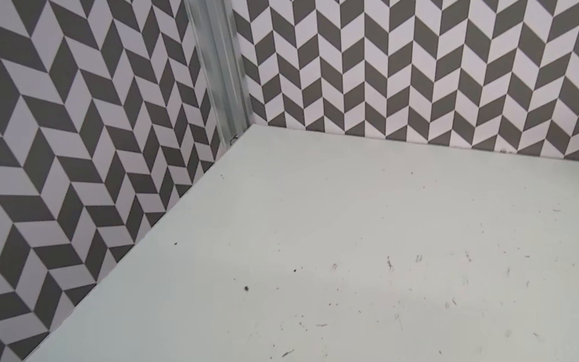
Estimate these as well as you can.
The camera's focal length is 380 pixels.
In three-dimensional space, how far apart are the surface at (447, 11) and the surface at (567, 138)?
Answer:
176mm.
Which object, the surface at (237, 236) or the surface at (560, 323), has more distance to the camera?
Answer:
The surface at (237, 236).
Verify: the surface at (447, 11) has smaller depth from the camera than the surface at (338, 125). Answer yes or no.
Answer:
Yes.
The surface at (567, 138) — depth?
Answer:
382mm.
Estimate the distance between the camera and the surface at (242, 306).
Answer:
255mm.
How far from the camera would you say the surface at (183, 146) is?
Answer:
449mm.
